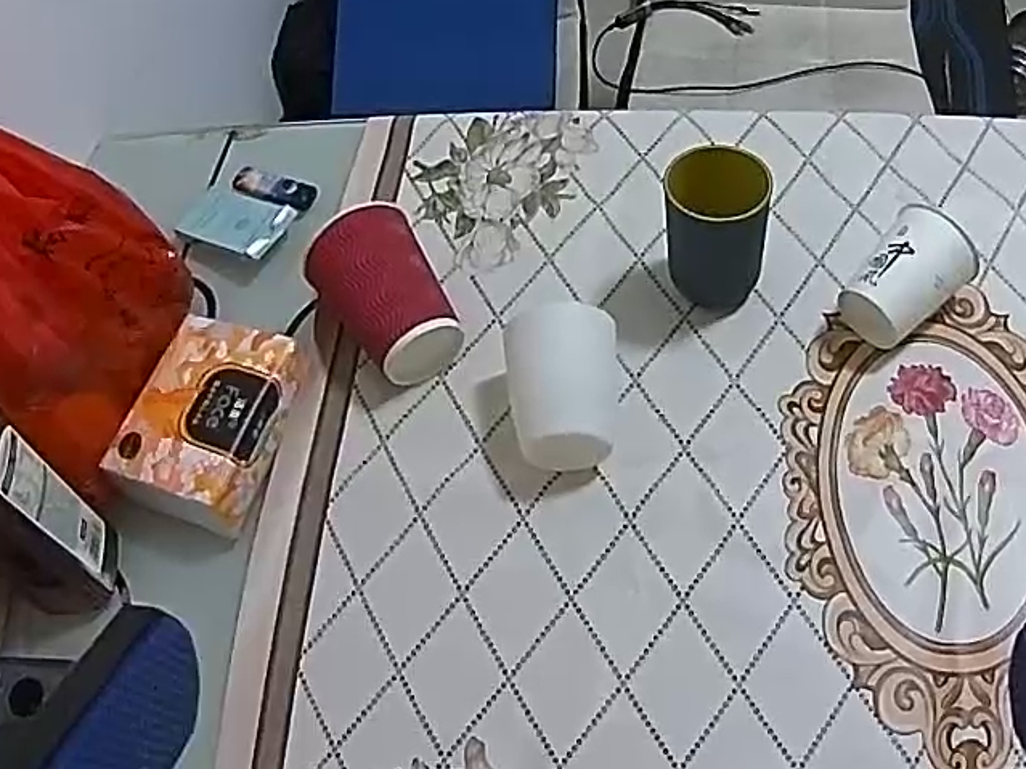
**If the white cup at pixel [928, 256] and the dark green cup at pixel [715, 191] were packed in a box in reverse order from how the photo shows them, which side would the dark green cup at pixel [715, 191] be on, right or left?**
right

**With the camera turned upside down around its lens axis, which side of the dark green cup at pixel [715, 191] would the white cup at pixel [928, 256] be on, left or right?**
left

